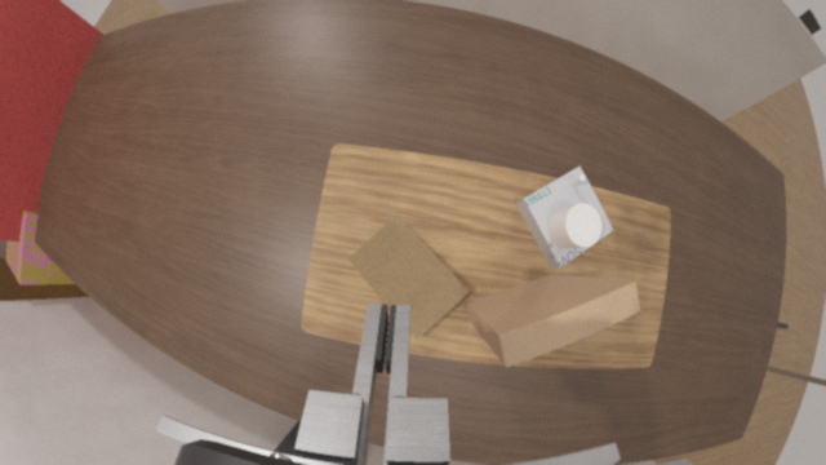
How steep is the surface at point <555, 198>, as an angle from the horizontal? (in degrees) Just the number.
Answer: 0
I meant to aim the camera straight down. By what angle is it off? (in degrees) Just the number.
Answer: 6
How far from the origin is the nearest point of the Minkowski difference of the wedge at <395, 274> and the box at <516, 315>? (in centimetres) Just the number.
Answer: 0.8
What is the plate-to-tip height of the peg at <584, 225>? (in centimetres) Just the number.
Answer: 4.2
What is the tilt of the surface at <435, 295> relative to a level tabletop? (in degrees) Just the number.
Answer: 10
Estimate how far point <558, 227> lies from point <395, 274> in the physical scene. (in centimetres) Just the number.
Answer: 17.5
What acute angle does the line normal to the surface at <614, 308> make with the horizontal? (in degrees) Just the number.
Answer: 90
